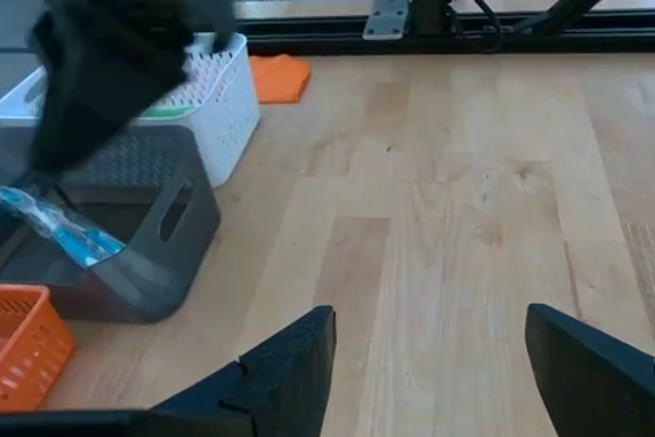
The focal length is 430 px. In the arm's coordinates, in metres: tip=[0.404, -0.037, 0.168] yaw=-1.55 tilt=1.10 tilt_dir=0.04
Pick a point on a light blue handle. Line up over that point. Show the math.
Light blue handle: pixel (57, 228)
Going straight down, the gripper lands: below the picture
Offset right in the picture: about -0.290 m
Offset up in the picture: about 0.188 m
Picture right, in the arm's axes = (cos(yaw), sin(yaw)) = (cos(-1.55), sin(-1.55)) = (0.021, -1.000)
Picture up, in the arm's axes = (-sin(yaw), cos(yaw)) = (1.000, 0.021)
Move = offset right * picture right + offset up * picture up = -0.290 * (0.021, -1.000) + 0.188 * (1.000, 0.021) = (0.182, 0.294) m
Target = tip + move = (0.404, -0.037) + (0.182, 0.294) = (0.586, 0.257) m
Distance to move = sqrt(0.182^2 + 0.294^2) = 0.346 m
Lined up already (within 0.02 m)? 0.346 >= 0.02, so no
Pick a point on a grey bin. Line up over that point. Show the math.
Grey bin: pixel (133, 247)
Going straight down, the gripper lands: below the picture
Offset right in the picture: about -0.175 m
Offset up in the picture: about 0.120 m
Picture right, in the arm's axes = (cos(yaw), sin(yaw)) = (cos(-1.55), sin(-1.55)) = (0.021, -1.000)
Picture up, in the arm's axes = (-sin(yaw), cos(yaw)) = (1.000, 0.021)
Move = offset right * picture right + offset up * picture up = -0.175 * (0.021, -1.000) + 0.120 * (1.000, 0.021) = (0.116, 0.178) m
Target = tip + move = (0.404, -0.037) + (0.116, 0.178) = (0.520, 0.141) m
Distance to move = sqrt(0.116^2 + 0.178^2) = 0.212 m
Lined up already (within 0.02 m)? 0.212 >= 0.02, so no
